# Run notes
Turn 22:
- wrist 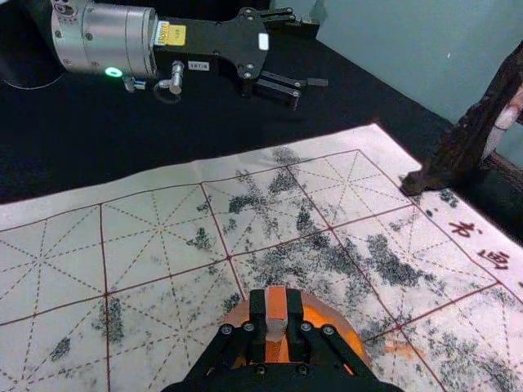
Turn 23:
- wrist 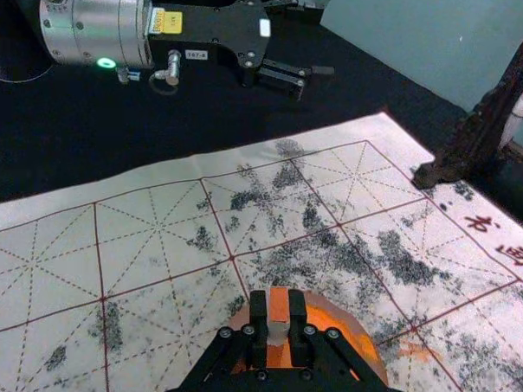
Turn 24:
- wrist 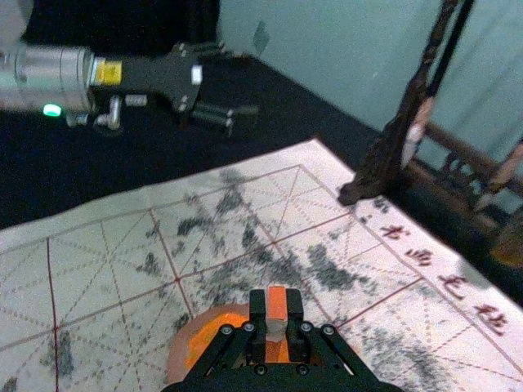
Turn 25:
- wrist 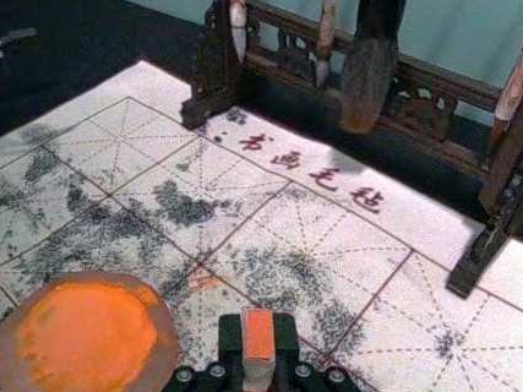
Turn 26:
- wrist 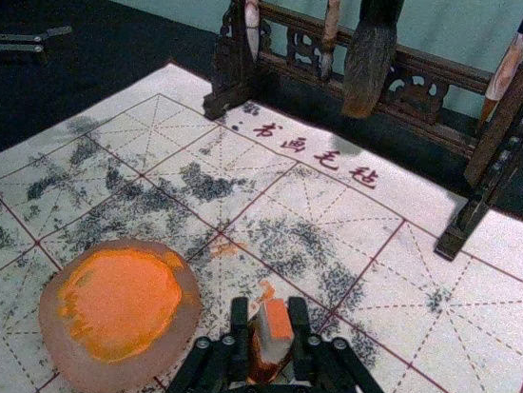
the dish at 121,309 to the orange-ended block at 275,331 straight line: 120 millimeters
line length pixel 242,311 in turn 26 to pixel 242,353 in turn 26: 19 millimeters
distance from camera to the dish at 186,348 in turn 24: 225 millimeters
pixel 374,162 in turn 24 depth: 340 millimeters
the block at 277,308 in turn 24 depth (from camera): 151 millimeters
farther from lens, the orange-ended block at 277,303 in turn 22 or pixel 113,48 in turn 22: pixel 113,48 in turn 22
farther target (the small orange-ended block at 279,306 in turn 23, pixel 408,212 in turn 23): pixel 408,212 in turn 23
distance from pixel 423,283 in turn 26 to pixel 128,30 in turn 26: 531 millimeters
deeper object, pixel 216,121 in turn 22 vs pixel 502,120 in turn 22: pixel 216,121 in turn 22
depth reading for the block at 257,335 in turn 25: 154 millimeters
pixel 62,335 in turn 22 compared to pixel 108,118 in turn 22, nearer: pixel 62,335 in turn 22
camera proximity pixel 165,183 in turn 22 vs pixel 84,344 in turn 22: pixel 84,344 in turn 22
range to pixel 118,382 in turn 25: 241 millimeters
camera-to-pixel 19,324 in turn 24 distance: 248 millimeters
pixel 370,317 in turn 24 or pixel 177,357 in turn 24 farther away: pixel 370,317 in turn 24
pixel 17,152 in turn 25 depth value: 401 millimeters
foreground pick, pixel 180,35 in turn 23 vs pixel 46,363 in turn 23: pixel 46,363 in turn 23
